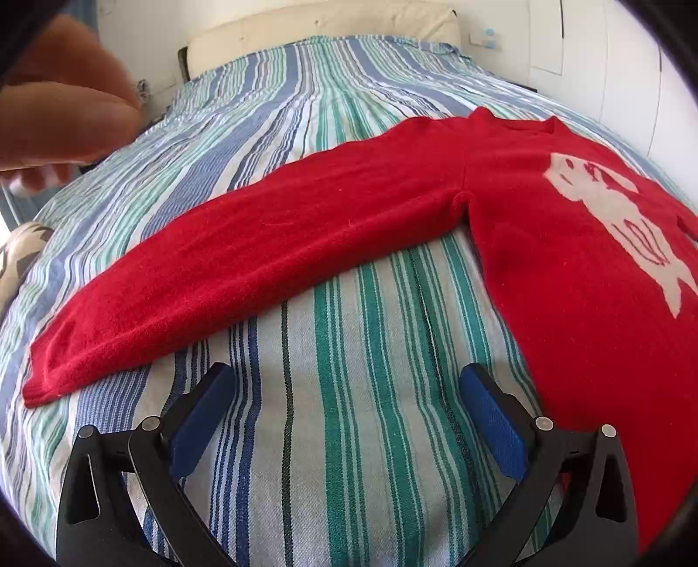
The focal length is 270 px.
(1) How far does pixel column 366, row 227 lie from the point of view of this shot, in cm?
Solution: 11.9
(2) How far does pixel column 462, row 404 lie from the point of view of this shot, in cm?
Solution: 7.7
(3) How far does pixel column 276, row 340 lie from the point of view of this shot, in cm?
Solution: 9.7
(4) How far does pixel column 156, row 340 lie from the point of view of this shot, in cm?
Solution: 9.4
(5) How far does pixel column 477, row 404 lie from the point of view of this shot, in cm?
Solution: 7.3
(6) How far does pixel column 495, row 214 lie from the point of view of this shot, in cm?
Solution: 12.2
